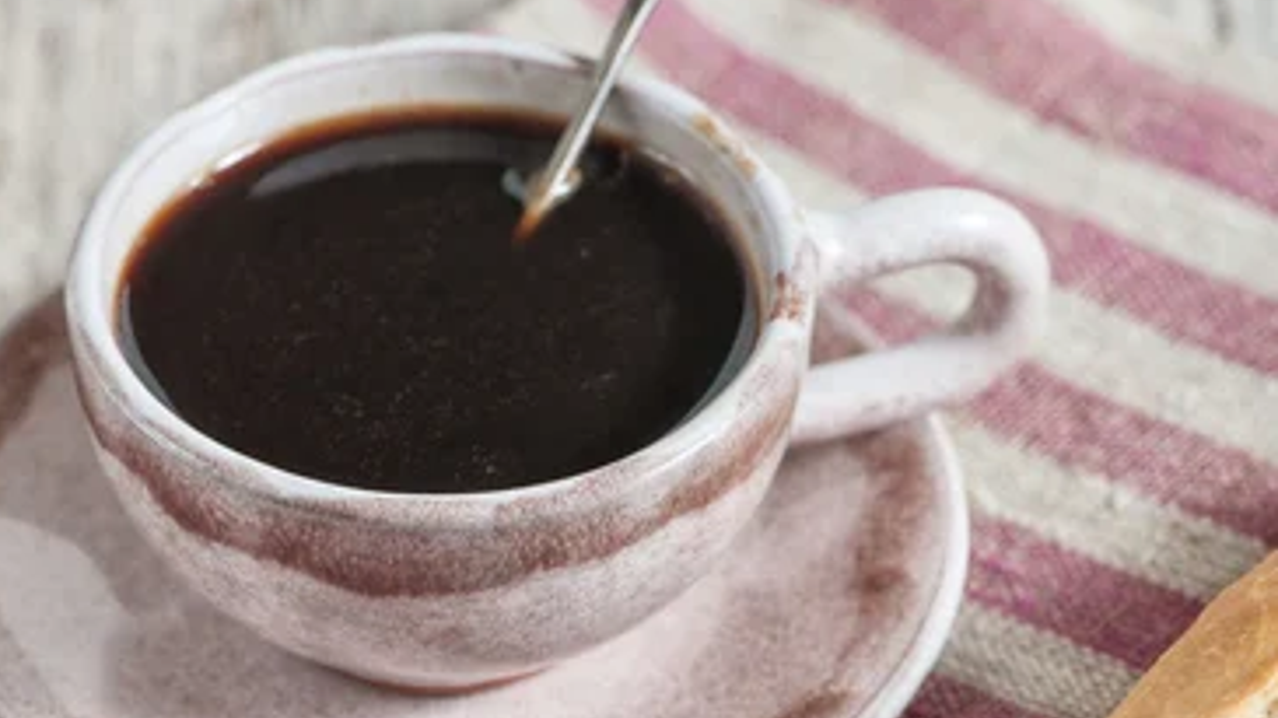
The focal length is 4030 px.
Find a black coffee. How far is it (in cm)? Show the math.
Location: (428, 309)
Endpoints: (120, 302), (744, 309)
Apparent span = sqrt((744 - 120)^2 + (309 - 302)^2) = 624 px
Physical span ≈ 8.3 cm
Depth = focal length * physical span / apparent span = 4030 * 8.3 / 624 = 53.6 cm
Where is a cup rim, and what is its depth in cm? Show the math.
Location: (421, 502)
Endpoints: (71, 313), (800, 250)
Apparent span = sqrt((800 - 71)^2 + (313 - 250)^2) = 732 px
Physical span ≈ 9.5 cm
Depth = focal length * physical span / apparent span = 4030 * 9.5 / 732 = 52.3 cm
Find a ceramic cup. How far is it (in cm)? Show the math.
Location: (565, 527)
Endpoints: (103, 464), (1041, 295)
Apparent span = sqrt((1041 - 103)^2 + (464 - 295)^2) = 953 px
Physical span ≈ 12.4 cm
Depth = focal length * physical span / apparent span = 4030 * 12.4 / 953 = 52.4 cm
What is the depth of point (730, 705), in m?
0.54
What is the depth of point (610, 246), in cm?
54.9
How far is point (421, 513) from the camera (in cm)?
50.3
